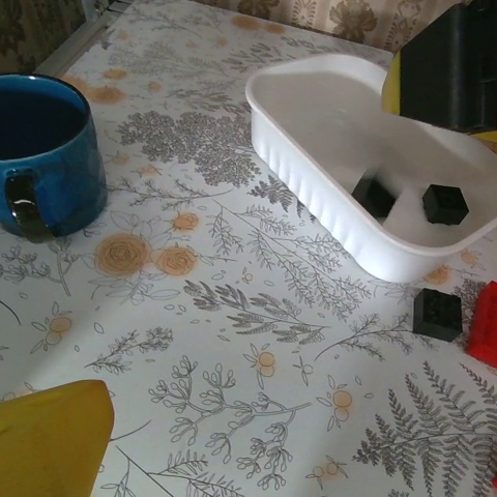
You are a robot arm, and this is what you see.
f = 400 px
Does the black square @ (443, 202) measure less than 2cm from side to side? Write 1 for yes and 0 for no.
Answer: 0
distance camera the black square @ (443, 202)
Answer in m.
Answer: 0.370
